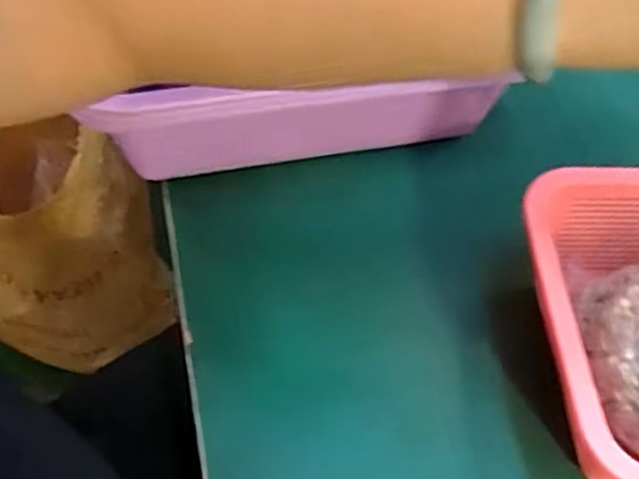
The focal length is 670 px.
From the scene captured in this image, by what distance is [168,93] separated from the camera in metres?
0.37

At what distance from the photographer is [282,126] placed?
15.97 inches

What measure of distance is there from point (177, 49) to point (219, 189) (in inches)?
8.35

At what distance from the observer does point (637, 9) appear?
21.0 cm

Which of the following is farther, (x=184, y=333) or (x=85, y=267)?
(x=85, y=267)

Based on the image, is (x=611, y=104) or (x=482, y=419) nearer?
(x=482, y=419)

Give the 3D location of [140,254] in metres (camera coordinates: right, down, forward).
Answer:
(-0.270, 0.027, 1.046)

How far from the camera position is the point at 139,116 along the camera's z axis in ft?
1.21

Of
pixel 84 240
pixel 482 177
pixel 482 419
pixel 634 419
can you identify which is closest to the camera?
pixel 634 419

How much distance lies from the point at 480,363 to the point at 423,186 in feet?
0.43

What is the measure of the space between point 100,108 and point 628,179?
0.978ft

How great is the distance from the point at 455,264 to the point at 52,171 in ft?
2.36

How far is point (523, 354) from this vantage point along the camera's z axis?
15.59 inches

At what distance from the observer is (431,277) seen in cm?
42.8

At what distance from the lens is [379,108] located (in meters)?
0.41

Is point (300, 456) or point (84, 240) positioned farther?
point (84, 240)

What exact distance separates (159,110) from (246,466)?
0.19 m

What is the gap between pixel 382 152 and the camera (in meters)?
0.49

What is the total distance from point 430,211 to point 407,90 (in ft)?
0.28

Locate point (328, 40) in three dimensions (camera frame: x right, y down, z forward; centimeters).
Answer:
(0.4, -6.9, 24.8)

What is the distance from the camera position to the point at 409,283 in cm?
42.3

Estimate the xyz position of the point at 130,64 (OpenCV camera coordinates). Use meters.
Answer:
(-0.064, -0.059, 0.245)

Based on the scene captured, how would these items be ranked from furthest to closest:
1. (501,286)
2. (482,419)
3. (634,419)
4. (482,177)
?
(482,177), (501,286), (482,419), (634,419)
